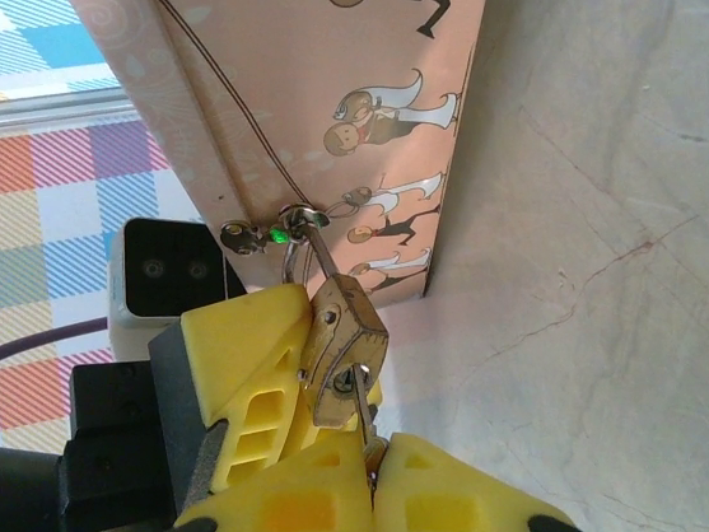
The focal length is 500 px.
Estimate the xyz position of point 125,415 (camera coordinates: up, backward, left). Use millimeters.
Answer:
(-50, -165, 76)

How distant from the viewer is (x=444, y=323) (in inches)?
9.89

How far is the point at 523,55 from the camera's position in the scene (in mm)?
135

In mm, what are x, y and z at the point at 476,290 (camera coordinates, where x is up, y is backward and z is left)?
(-10, -200, -49)

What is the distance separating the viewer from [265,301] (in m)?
0.134

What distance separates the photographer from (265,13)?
4.16 inches

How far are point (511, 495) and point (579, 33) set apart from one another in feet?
0.324

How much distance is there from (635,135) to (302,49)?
0.244 ft

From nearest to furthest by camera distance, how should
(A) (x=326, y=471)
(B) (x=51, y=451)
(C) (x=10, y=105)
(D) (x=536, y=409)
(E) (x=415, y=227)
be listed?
(A) (x=326, y=471) < (D) (x=536, y=409) < (E) (x=415, y=227) < (B) (x=51, y=451) < (C) (x=10, y=105)

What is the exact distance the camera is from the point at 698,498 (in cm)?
9.9

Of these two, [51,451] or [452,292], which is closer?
[452,292]

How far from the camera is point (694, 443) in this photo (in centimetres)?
9.8

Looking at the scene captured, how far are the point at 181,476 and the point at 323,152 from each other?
9.9 centimetres

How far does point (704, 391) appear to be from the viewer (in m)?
0.093

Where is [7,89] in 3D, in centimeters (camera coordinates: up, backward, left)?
(26.1, -74.7, 51.4)

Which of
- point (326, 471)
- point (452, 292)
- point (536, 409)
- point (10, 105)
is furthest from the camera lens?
point (10, 105)

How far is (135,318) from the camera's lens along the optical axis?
19.3cm

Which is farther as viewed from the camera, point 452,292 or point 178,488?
point 452,292

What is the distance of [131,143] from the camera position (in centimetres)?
79.8

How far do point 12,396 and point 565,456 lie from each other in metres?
0.806

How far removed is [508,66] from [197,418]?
0.129 meters

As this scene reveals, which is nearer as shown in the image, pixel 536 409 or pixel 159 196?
pixel 536 409

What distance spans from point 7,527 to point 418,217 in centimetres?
19.2
